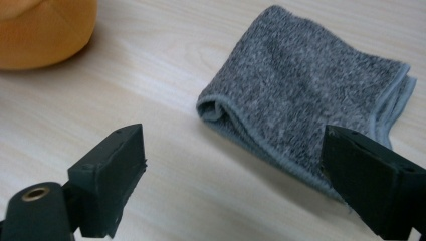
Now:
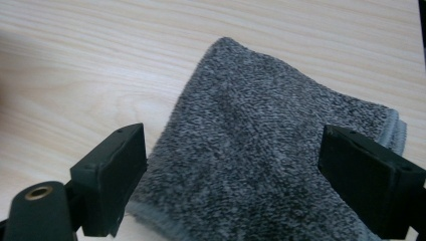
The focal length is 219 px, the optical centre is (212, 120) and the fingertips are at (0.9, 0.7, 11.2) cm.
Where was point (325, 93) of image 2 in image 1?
[351, 52]
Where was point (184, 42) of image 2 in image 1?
[239, 10]
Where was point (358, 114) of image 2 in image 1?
[376, 66]
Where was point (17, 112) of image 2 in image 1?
[113, 46]
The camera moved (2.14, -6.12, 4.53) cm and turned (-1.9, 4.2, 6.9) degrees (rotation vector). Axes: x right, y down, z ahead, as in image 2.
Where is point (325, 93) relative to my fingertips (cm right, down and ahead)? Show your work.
Same point in image 1: (351, 52)
Lens distortion: small
Without the rotation = (351, 52) rotated by (1.9, -4.2, -6.9) degrees = (322, 32)
Shift in y = 32 − 93 = -61 px
Pixels from centre = 32 − 120 = -88 px
Depth = (focal length × move down − pixels from centre × move ahead) / shift = (219 × (-6.12) − (-88) × 4.53) / (-61) = (-1340.28 − (-398.64)) / (-61) = -941.64 / (-61) = 15.4 cm
Right of the camera = (x − centre x) × depth / focal length = (325 − 212) × 15.4 / 219 = 7.9 cm
Down from the camera = (y − centre y) × depth / focal length = (93 − 120) × 15.4 / 219 = -1.9 cm
From the fingertips = (right, down, depth) − fingertips = (7.9, -1.9, 15.4) − (0.9, 0.7, 11.2) = (7.0, -2.6, 4.2) cm
Between the fingers? no
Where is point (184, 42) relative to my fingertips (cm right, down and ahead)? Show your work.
Same point in image 1: (239, 10)
Lens distortion: small
Without the rotation = (239, 10) rotated by (1.9, -4.2, -6.9) degrees = (209, 0)
Shift in y = 0 − 42 = -42 px
Pixels from centre = 0 − 120 = -120 px
Depth = (focal length × move down − pixels from centre × move ahead) / shift = (219 × (-6.12) − (-120) × 4.53) / (-42) = (-1340.28 − (-543.6)) / (-42) = -796.68 / (-42) = 19.0 cm
Right of the camera = (x − centre x) × depth / focal length = (184 − 212) × 19.0 / 219 = -2.4 cm
Down from the camera = (y − centre y) × depth / focal length = (42 − 120) × 19.0 / 219 = -6.8 cm
From the fingertips = (right, down, depth) − fingertips = (-2.4, -6.8, 19.0) − (0.9, 0.7, 11.2) = (-3.3, -7.5, 7.8) cm
Between the fingers? no
